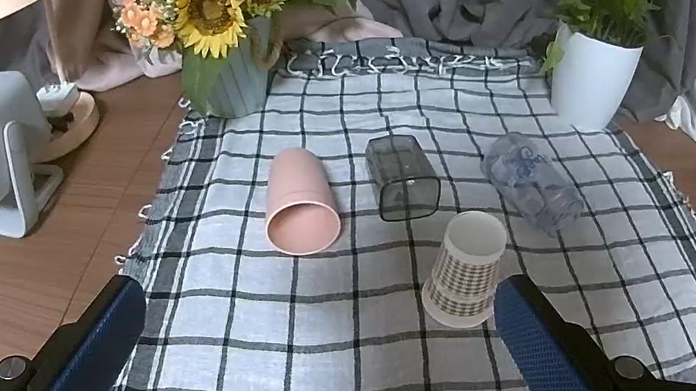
Would panning the wrist camera slightly right bring the white plant pot at (592, 75) nearer the image centre?
yes

Someone sees this photo reflected in a mirror. Which half, right or left, should they look at to find the white plant pot at (592, 75)?
left

Were the pink cup at (302, 220) and the checked paper cup at (456, 294) swapped, would the camera then see the pink cup at (302, 220) to the left or right of the checked paper cup at (456, 294)?
right

If a scanner bar swept this photo starting at its right side, which would it pass over sooner, the pink cup at (302, 220) or the checked paper cup at (456, 294)?
the checked paper cup

